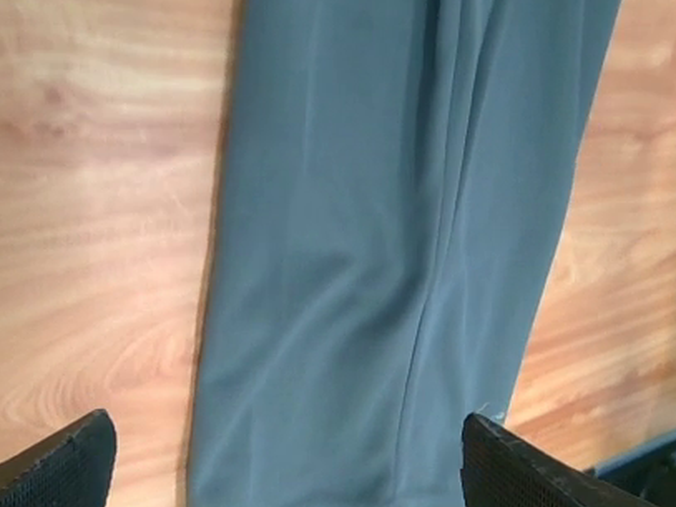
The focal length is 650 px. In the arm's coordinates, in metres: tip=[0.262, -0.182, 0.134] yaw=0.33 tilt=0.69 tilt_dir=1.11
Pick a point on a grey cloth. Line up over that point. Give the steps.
Grey cloth: at (417, 73)
Going straight down, the gripper lands at: (123, 282)
Error right in the picture ≈ 0.132 m
Error up in the picture ≈ 0.075 m
Picture right, in the arm's axes = (cos(yaw), sin(yaw)) = (cos(0.33), sin(0.33)) = (0.946, 0.324)
Picture up, in the arm's axes = (-sin(yaw), cos(yaw)) = (-0.324, 0.946)
Move = error right × picture right + error up × picture up = 0.132 × (0.946, 0.324) + 0.075 × (-0.324, 0.946) = (0.101, 0.114) m
New position = tip + move = (0.262, -0.182) + (0.101, 0.114) = (0.363, -0.068) m
Distance to move = √(0.101² + 0.114²) = 0.152 m
Lined up before moving (within 0.02 m)? 0.152 ≥ 0.02, so no
